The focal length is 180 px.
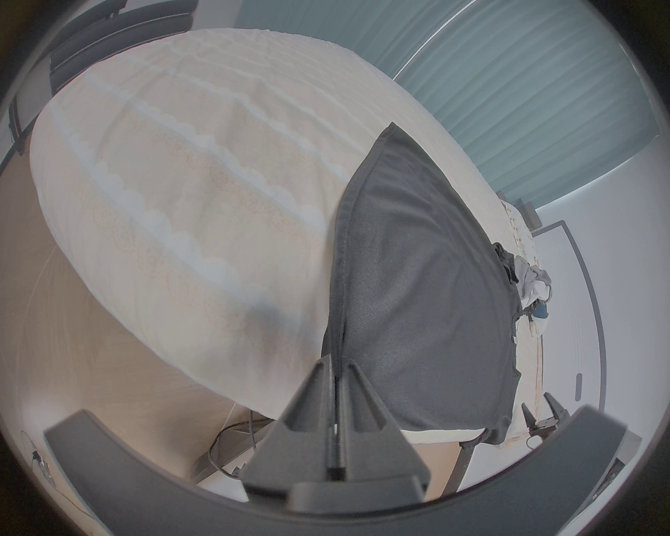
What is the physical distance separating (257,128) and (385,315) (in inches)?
8.39

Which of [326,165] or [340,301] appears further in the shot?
[326,165]

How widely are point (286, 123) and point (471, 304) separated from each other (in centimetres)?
34.9

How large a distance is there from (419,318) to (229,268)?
17.2 centimetres

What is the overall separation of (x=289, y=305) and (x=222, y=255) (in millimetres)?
54

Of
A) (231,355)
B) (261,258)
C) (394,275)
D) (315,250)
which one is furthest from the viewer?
(394,275)

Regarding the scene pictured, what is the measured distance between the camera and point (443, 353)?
0.177m

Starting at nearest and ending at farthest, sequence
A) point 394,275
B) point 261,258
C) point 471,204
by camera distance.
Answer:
point 261,258, point 394,275, point 471,204

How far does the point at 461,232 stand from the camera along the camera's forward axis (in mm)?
275

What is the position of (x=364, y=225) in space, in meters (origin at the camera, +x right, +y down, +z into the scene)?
(0.029, -0.039, 0.164)

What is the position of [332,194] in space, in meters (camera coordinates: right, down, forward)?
(-0.001, -0.070, 0.164)

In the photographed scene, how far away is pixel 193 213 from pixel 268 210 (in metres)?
0.053

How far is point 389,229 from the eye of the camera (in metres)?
0.179

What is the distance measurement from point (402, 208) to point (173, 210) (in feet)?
0.719

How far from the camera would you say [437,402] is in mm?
155

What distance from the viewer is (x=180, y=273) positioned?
0.287ft

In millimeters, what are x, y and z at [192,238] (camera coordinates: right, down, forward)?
(-88, -19, 95)

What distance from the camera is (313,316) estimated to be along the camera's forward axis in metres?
0.123

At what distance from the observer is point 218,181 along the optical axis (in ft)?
0.368

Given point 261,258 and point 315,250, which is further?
point 315,250

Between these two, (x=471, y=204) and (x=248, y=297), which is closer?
(x=248, y=297)

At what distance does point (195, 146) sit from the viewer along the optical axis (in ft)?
0.354

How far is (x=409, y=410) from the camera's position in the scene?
13.5 cm
